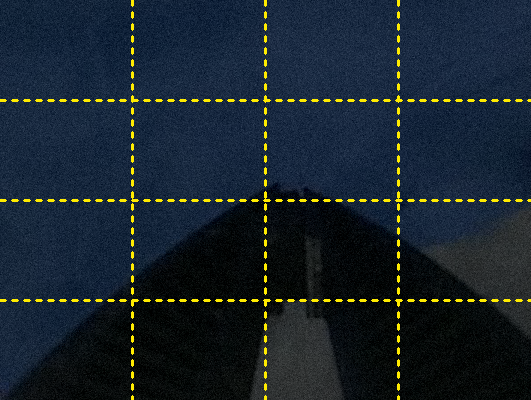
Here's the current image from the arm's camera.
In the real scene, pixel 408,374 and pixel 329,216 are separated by 3.5 centimetres, point to point.
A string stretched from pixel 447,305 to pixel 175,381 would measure 3.5 centimetres.
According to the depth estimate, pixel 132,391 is 9.6 centimetres from the camera.
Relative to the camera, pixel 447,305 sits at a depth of 10.5 centimetres.
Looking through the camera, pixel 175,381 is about 9.7 centimetres away.
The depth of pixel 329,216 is 12.6 centimetres.
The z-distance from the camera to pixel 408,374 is 9.6 centimetres.
